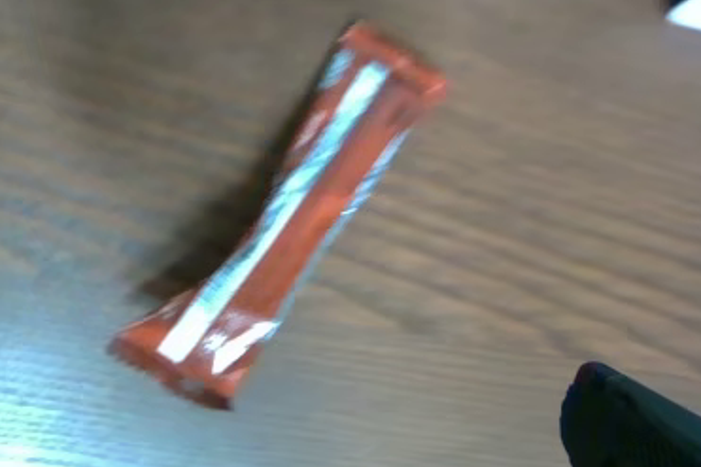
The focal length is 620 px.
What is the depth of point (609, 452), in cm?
8.3
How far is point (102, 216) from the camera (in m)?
0.253
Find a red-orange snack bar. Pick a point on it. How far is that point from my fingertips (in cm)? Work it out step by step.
Where the fingertips would meet: pixel (262, 395), depth ≈ 9.5 cm
Red-orange snack bar: pixel (195, 341), depth ≈ 22.7 cm
Ahead = object depth - fingertip depth = 22.7 - 9.5 = 13.2 cm
Right of the fingertips ≈ -2.6 cm
Down from the fingertips ≈ 2.6 cm
Distance = √(ahead² + right² + down²) = √(13.2² + (-2.6)² + 2.6²) = 13.7 cm
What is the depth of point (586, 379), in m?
0.089
